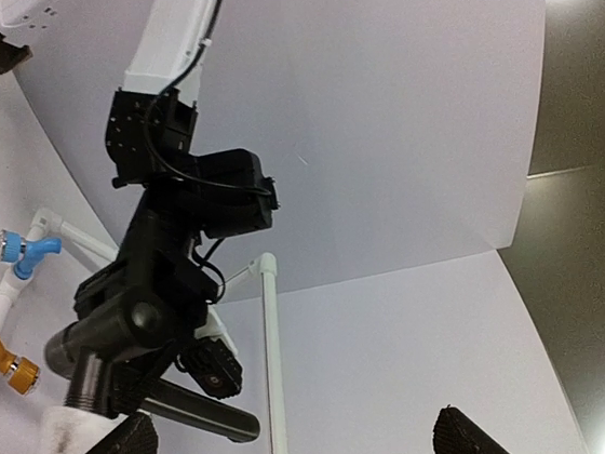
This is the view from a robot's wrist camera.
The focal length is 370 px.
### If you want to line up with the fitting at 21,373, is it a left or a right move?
left

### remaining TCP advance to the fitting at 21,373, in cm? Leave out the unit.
14.8

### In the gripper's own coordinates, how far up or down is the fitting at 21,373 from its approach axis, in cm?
down by 16.7

